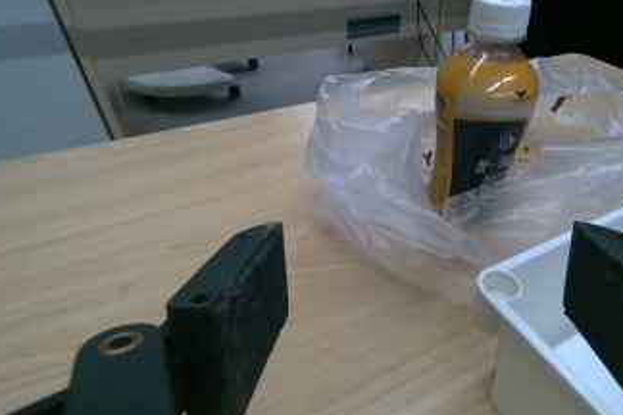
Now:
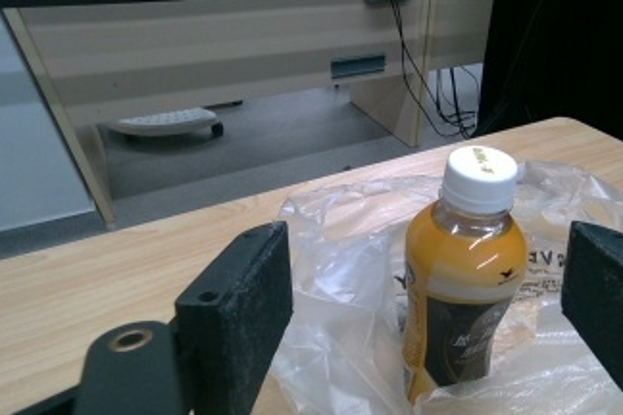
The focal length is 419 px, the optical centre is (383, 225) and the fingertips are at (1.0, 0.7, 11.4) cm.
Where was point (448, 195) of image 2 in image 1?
[476, 26]
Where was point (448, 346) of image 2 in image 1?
[470, 173]
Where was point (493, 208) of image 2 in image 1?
[511, 33]
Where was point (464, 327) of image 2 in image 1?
[484, 150]
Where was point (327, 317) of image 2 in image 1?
[368, 149]
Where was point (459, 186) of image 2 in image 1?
[485, 15]
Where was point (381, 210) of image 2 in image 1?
[408, 101]
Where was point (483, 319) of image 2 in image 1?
[500, 144]
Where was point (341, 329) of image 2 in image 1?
[379, 159]
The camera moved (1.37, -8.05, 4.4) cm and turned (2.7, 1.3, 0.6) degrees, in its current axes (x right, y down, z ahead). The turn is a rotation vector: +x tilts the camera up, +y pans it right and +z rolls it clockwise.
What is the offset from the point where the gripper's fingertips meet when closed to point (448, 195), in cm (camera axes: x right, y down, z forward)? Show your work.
Same point in image 1: (476, 26)
Lens distortion: small
Corrected for the turn = (476, 26) rotated by (-2.7, -1.3, -0.6) degrees = (462, 50)
Parallax in y = 50 − 195 = -145 px
Pixels from centre = 50 − 225 = -175 px
Depth = (focal length × move down − pixels from centre × move ahead) ÷ parallax = (419 × (-8.05) − (-175) × 4.4) ÷ (-145) = (-3372.95 − (-770)) ÷ (-145) = -2602.95 ÷ (-145) = 18.0 cm
Right of the camera = (x − centre x) × depth ÷ focal length = (448 − 383) × 18.0 ÷ 419 = 2.8 cm
Down from the camera = (y − centre y) × depth ÷ focal length = (195 − 225) × 18.0 ÷ 419 = -1.3 cm
Offset = (right, down, depth) − fingertips = (2.8, -1.3, 18.0) − (1.0, 0.7, 11.4) = (1.8, -2.0, 6.6) cm
Between the fingers? no
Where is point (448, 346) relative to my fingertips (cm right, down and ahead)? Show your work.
Same point in image 1: (470, 173)
Lens distortion: small
Corrected for the turn = (470, 173) rotated by (-2.7, -1.3, -0.6) degrees = (459, 192)
Parallax in y = 192 − 346 = -154 px
Pixels from centre = 192 − 225 = -33 px
Depth = (focal length × move down − pixels from centre × move ahead) ÷ parallax = (419 × (-8.05) − (-33) × 4.4) ÷ (-154) = (-3372.95 − (-145.2)) ÷ (-154) = -3227.75 ÷ (-154) = 21.0 cm
Right of the camera = (x − centre x) × depth ÷ focal length = (448 − 383) × 21.0 ÷ 419 = 3.3 cm
Down from the camera = (y − centre y) × depth ÷ focal length = (346 − 225) × 21.0 ÷ 419 = 6.1 cm
Offset = (right, down, depth) − fingertips = (3.3, 6.1, 21.0) − (1.0, 0.7, 11.4) = (2.3, 5.4, 9.6) cm
Between the fingers? no
